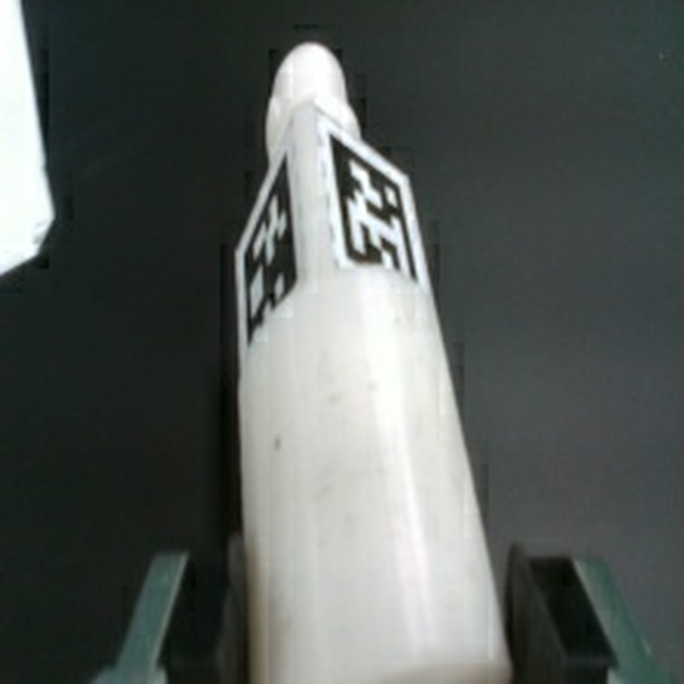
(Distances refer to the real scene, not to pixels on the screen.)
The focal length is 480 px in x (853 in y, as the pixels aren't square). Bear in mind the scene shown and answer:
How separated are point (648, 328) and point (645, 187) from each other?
0.03m

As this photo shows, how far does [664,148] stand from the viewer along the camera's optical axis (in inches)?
6.26

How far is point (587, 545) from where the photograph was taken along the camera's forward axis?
4.45 inches

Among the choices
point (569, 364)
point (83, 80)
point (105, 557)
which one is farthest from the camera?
point (83, 80)

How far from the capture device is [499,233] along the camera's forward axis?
0.474ft

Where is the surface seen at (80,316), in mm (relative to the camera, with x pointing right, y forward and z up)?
(-72, 131, 3)

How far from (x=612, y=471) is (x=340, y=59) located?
0.11 m

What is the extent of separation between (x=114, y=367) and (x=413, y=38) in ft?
0.39

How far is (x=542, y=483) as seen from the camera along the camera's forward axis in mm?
118

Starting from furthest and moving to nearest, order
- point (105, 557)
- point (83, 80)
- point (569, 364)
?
point (83, 80) > point (569, 364) > point (105, 557)

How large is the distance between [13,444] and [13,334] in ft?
0.07

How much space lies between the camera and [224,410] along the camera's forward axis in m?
0.12

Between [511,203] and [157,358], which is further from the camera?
[511,203]

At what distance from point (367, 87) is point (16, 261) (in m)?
0.11

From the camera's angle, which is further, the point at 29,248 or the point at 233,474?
the point at 29,248

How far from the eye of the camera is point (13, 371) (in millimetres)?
124

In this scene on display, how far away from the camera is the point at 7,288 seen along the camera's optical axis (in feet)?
0.44

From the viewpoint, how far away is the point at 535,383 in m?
0.13

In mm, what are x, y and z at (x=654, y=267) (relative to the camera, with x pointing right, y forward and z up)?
(90, 142, 11)

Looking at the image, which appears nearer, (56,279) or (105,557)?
(105,557)

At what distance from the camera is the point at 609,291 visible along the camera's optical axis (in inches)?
5.45

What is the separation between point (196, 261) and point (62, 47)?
0.253 feet

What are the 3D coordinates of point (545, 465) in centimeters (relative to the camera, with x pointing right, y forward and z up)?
(4.9, 12.0, -1.8)
